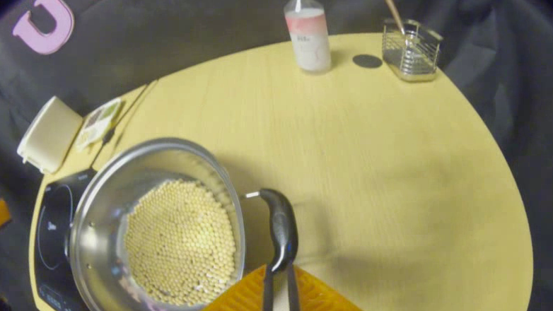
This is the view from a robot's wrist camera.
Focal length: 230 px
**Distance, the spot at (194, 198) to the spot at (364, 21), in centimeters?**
51.7 cm

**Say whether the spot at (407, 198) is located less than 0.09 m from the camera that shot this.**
no

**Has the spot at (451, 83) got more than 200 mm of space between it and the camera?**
yes

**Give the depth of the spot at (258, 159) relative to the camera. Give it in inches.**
11.2 in

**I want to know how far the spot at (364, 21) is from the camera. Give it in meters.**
0.394 m

